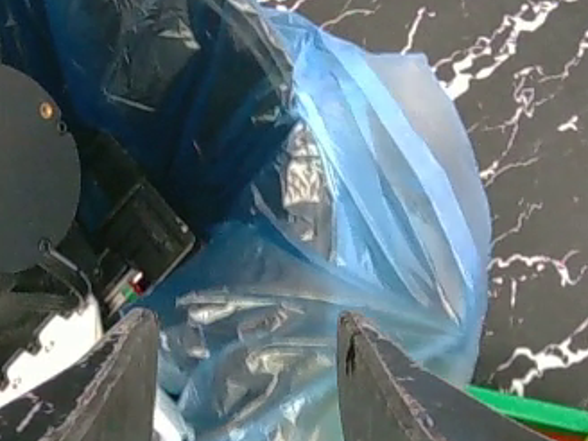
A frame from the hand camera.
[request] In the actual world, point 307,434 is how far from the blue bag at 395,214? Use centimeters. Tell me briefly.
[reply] They're about 6.0 cm apart.
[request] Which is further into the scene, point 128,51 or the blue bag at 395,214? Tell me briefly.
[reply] Point 128,51 lies farther out.
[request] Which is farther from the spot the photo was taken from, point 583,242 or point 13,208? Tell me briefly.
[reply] Point 583,242 is farther.
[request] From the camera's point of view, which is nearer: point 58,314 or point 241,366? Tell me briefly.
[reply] Should be point 241,366.
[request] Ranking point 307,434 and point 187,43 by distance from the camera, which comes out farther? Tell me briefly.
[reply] Point 187,43 is the farther one.
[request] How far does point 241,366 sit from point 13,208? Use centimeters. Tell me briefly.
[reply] Somewhere around 7.5 cm.
